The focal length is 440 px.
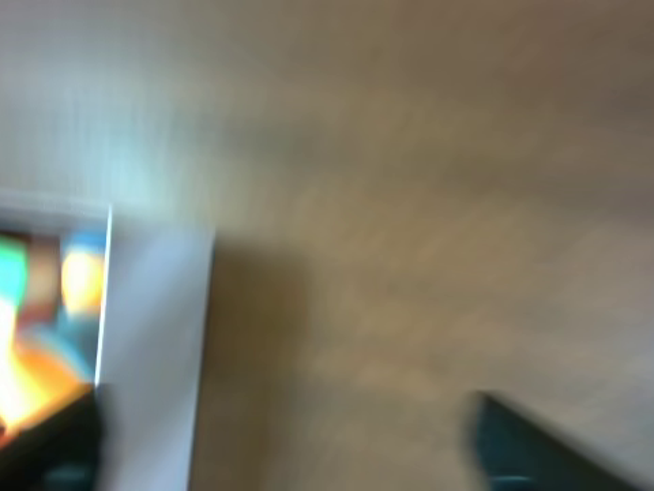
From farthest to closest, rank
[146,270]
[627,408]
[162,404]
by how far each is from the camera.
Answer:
[627,408] → [162,404] → [146,270]

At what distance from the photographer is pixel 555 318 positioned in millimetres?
211

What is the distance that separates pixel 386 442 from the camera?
0.218 meters

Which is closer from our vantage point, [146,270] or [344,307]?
[146,270]

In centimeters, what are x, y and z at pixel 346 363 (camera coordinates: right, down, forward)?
(1.0, 5.9, 22.1)

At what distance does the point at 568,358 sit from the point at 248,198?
171mm

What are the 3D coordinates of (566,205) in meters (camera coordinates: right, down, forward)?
(0.111, -0.019, 0.211)

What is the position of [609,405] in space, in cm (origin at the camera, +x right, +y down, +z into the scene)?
(12.8, 7.3, 20.7)

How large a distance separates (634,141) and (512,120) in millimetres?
53

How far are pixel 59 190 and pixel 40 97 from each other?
0.056 m

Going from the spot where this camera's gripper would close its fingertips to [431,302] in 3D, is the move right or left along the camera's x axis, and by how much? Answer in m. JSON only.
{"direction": "right", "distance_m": 0.056}

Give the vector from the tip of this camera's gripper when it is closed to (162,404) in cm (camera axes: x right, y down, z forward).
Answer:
(-6.4, 3.4, 9.1)

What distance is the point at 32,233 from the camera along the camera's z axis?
19.0 centimetres

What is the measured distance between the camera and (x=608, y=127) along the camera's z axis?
210 mm

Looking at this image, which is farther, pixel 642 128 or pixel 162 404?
pixel 642 128

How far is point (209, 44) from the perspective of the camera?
0.768ft

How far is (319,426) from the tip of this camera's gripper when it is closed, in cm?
14.0

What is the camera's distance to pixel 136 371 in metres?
0.159

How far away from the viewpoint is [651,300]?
20.6cm

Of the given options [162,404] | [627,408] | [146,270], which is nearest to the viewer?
[146,270]

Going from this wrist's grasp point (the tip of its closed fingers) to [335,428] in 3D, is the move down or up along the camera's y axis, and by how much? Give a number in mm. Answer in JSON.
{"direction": "down", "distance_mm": 57}

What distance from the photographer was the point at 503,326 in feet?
0.700

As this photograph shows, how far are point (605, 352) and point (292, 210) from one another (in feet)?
0.525

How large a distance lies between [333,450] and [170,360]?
0.094 m

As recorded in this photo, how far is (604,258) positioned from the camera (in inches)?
8.22

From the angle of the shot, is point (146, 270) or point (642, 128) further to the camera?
point (642, 128)

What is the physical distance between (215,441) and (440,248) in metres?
0.152
